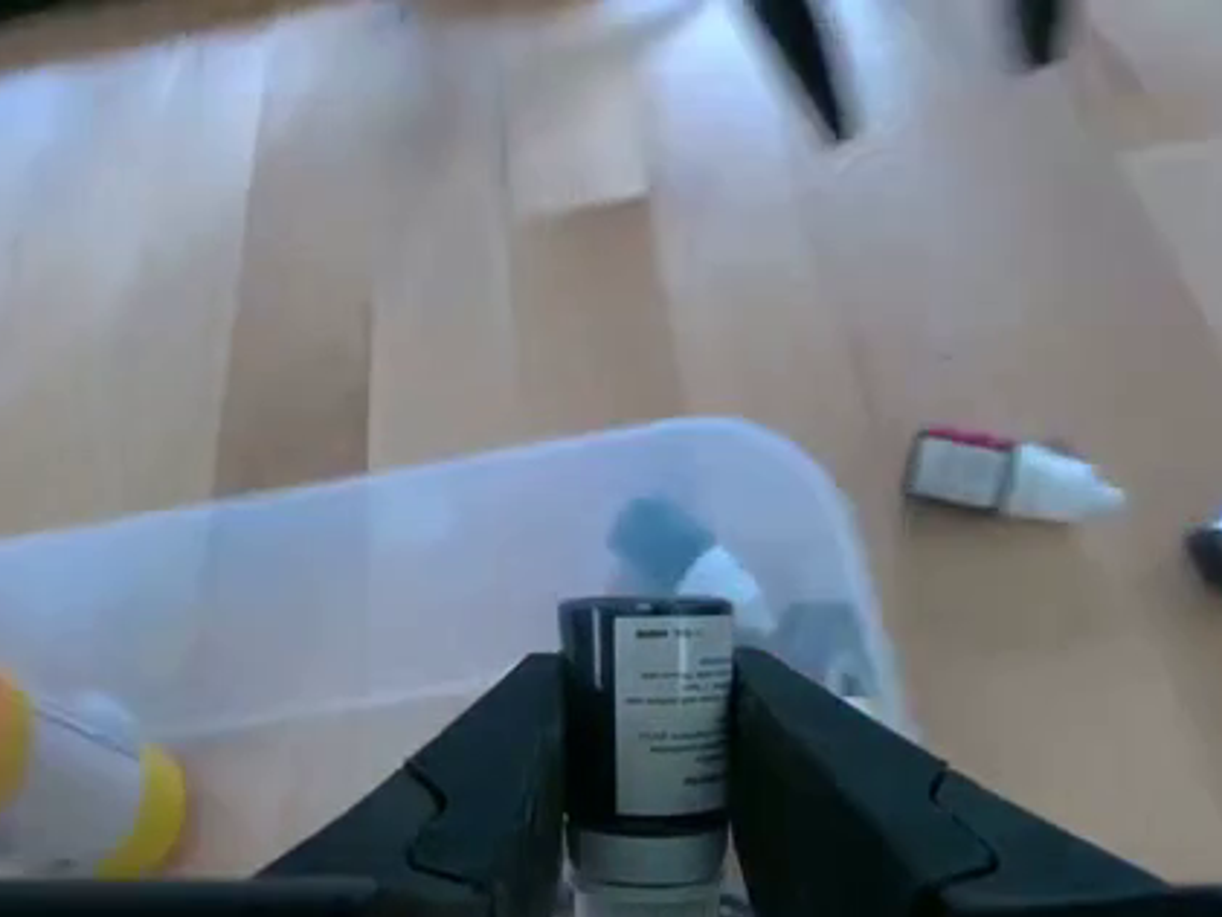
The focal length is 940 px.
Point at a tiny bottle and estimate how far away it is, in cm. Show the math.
Pixel: (973, 468)
Opposite edges: (911, 457), (1124, 500)
Apparent span = √((1124 − 911)² + (500 − 457)²) = 217 px
True span ≈ 5.2 cm
Distance = focal length × true span ÷ apparent span = 940 × 5.2 ÷ 217 = 22.5 cm
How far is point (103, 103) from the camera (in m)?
0.405
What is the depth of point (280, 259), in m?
0.334
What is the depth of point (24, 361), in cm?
33.5
